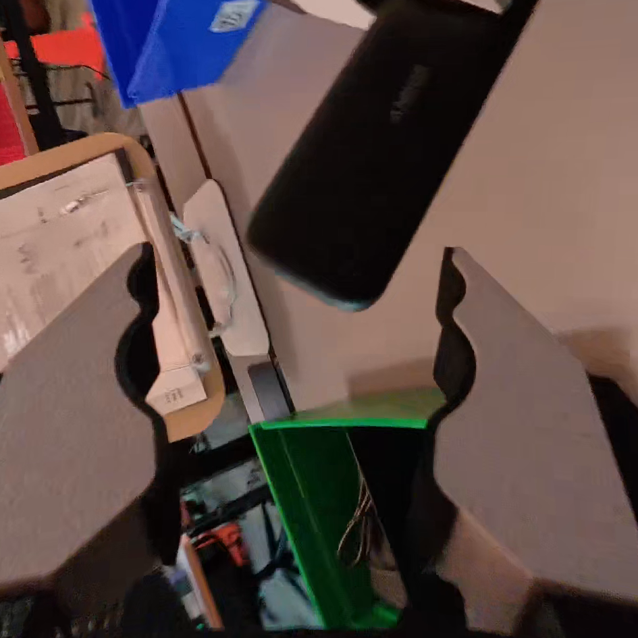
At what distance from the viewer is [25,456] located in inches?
2.95

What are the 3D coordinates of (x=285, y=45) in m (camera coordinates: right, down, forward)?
(-0.031, -0.232, 0.451)

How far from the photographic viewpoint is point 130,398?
0.086m

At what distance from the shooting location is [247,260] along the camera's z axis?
648 millimetres

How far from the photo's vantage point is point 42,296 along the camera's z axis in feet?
1.882

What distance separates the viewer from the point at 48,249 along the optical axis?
573 mm

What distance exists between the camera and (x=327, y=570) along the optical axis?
1.675 feet

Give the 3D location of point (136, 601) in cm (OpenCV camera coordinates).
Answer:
(-2.2, 3.4, 6.5)

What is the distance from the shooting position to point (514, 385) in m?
0.091

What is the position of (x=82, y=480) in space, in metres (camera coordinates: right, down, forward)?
(-0.032, 0.021, 0.072)

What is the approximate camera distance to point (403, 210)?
0.461 feet

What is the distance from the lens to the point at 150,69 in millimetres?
468
